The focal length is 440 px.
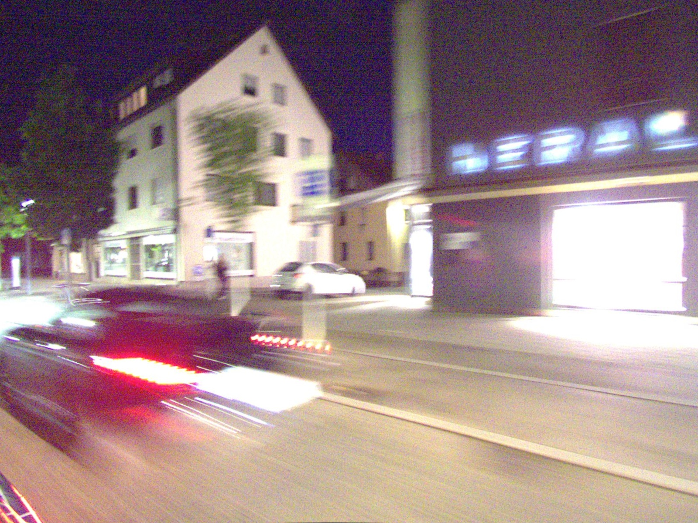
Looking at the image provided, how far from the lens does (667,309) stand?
30.2ft

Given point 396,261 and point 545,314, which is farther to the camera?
point 396,261

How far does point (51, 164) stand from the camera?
16581 millimetres

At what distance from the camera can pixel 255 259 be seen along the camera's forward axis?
24.0 meters

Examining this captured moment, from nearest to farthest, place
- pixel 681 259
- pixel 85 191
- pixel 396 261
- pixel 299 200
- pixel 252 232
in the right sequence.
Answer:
pixel 299 200 → pixel 681 259 → pixel 85 191 → pixel 252 232 → pixel 396 261

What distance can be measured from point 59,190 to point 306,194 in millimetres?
12847

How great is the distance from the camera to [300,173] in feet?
22.8

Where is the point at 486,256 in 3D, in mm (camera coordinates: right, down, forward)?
(3386, -113, 10871)

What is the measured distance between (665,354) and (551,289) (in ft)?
13.0

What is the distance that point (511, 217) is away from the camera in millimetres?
10553

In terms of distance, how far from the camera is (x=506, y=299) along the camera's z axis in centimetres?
1066

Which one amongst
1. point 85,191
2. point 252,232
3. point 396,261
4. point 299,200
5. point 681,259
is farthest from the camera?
point 396,261

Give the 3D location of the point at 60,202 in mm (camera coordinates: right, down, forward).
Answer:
(-10626, -2124, 15735)

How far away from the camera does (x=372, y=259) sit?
3431 cm

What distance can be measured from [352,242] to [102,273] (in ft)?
59.9

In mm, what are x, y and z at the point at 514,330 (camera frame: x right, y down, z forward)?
(3200, 1295, 8529)

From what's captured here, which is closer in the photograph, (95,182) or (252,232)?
(95,182)

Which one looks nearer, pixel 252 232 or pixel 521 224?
pixel 521 224

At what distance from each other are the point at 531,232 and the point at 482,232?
1.11 meters

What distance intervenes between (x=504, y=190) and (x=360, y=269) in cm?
2511

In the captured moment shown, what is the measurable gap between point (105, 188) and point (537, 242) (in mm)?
16256

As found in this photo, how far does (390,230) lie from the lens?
108 ft

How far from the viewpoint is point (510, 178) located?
9974 millimetres
